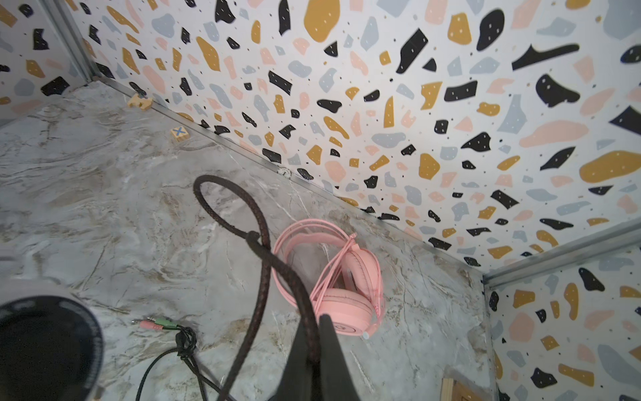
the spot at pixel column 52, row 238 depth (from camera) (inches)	15
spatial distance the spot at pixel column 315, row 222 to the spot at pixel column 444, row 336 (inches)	14
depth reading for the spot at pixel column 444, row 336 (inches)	19
